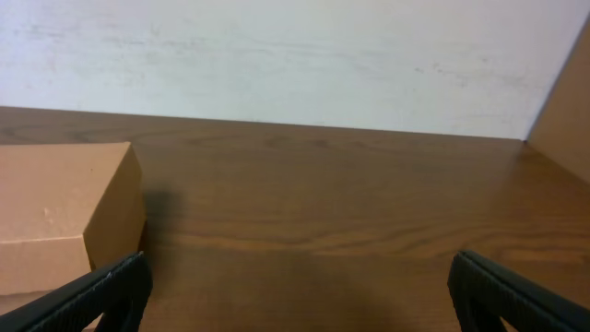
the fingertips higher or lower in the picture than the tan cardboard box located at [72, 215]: lower
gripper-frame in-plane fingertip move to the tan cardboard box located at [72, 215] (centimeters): left by 14.8 / down by 4.2
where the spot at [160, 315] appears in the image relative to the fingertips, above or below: below
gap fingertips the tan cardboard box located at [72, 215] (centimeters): 17.9
